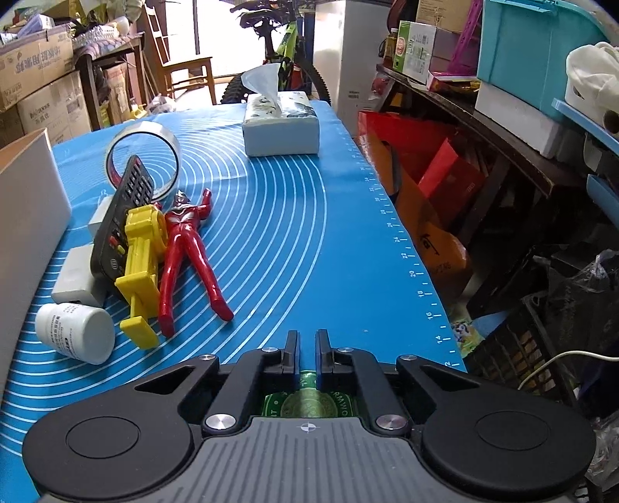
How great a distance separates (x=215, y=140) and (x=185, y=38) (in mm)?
2856

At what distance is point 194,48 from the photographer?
6.831 ft

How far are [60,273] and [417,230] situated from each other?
63.8 cm

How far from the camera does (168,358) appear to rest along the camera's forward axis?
162 mm

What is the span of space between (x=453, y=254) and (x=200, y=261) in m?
0.58

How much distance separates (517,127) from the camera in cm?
45.8

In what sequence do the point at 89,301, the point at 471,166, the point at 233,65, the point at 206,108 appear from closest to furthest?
the point at 89,301 → the point at 206,108 → the point at 471,166 → the point at 233,65

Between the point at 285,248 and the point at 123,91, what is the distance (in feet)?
5.53

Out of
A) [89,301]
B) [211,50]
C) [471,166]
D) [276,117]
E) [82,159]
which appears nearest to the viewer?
[89,301]

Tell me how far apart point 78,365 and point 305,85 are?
155.7 centimetres

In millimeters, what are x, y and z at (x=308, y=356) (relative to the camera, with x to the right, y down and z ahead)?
(0, 49, 166)

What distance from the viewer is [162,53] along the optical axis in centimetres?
138.2

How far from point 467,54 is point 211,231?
832 millimetres

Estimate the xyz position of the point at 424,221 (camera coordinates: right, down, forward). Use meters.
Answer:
(0.277, -0.121, 0.640)

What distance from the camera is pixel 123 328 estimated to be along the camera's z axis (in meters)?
0.14

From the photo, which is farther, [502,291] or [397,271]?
[502,291]

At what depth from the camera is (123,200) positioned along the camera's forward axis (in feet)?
0.67

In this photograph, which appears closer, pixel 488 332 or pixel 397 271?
pixel 397 271

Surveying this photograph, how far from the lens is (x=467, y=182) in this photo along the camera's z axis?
0.65 meters

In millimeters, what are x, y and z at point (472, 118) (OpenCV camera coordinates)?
(390, -366, 534)

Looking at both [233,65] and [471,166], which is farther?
[233,65]

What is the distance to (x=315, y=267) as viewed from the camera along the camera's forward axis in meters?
0.22

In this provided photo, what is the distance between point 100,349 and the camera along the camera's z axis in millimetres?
145
